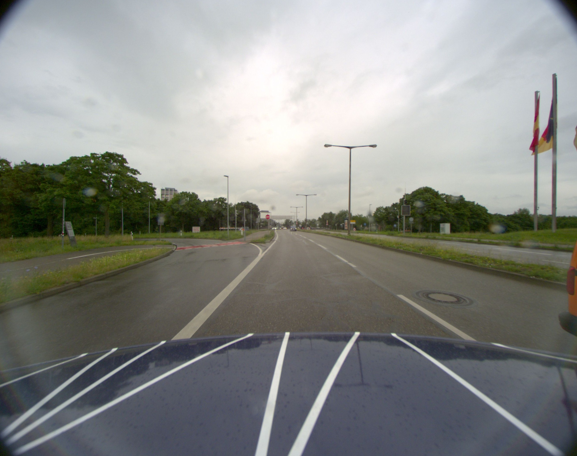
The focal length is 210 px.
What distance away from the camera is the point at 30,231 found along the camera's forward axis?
52.6 meters

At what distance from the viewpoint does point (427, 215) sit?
48.9 meters

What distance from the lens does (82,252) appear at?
13.5 metres

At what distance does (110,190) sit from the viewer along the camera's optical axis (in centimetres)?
2536

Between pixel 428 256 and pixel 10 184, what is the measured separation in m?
42.0

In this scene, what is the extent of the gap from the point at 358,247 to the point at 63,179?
3123 cm

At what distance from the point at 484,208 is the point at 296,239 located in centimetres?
8481

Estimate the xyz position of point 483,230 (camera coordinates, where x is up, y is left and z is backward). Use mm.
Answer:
(-45, -3025, -3222)

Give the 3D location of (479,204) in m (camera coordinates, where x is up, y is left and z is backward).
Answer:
(7.28, -60.46, -65.67)

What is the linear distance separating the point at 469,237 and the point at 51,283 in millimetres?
9657

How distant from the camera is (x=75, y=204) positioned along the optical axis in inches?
952

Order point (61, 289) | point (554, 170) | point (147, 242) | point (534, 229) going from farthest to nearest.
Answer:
point (554, 170)
point (147, 242)
point (61, 289)
point (534, 229)

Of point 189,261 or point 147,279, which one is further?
point 189,261

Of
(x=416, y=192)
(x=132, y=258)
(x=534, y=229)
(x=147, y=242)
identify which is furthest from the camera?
(x=416, y=192)

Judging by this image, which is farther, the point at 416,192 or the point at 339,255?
the point at 416,192

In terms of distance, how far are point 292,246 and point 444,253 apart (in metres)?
9.20

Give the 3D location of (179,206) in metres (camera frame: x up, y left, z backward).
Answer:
(5.92, 30.36, -57.75)

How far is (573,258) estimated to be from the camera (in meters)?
2.07

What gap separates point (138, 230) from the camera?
5887 centimetres

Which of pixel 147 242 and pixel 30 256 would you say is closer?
pixel 30 256

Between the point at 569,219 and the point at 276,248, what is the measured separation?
1370 centimetres

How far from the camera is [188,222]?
68.8 metres

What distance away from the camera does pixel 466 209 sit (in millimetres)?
52556
